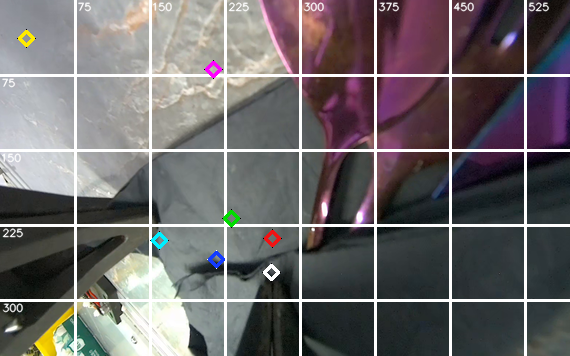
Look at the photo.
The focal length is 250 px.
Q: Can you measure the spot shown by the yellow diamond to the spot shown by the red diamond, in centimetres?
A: 19.6cm
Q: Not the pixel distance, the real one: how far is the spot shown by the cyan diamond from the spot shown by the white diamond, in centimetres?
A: 8.0cm
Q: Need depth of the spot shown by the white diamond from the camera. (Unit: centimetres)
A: 9.3cm
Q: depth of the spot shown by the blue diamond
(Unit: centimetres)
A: 11.4cm
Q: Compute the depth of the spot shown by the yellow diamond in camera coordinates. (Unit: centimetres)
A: 14.0cm
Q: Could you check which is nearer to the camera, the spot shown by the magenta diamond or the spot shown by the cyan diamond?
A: The spot shown by the magenta diamond
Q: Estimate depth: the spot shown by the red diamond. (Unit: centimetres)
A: 8.7cm
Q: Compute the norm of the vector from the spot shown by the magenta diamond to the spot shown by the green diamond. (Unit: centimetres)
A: 5.1cm
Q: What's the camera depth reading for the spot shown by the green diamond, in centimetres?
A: 9.5cm
